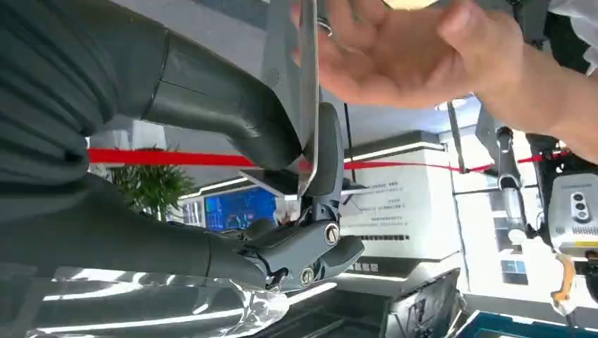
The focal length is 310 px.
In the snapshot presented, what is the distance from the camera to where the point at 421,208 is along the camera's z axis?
5.114 meters

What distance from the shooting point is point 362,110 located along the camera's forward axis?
3.762 meters

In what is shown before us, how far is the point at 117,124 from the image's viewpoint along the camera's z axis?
10.367 ft

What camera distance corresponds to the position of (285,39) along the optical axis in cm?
126.5

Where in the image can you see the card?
(308, 92)

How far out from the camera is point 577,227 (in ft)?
4.589

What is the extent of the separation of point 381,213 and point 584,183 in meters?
4.259

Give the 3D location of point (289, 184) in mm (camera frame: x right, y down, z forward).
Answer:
(-37, 48, 1130)

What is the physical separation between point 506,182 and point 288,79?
1320 millimetres

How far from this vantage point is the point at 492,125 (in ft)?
9.613

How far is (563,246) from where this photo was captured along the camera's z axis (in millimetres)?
1439

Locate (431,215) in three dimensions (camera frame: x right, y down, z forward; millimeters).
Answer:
(2164, 738, 5002)

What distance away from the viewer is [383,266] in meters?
5.479
